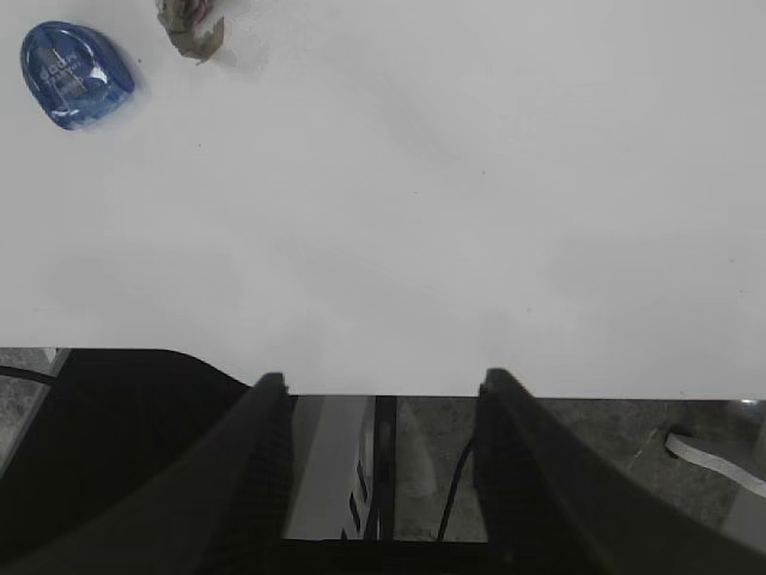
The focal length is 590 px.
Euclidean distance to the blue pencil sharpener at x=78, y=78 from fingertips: 0.202m.
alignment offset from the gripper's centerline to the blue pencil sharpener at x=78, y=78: 0.121m left / 0.043m up.
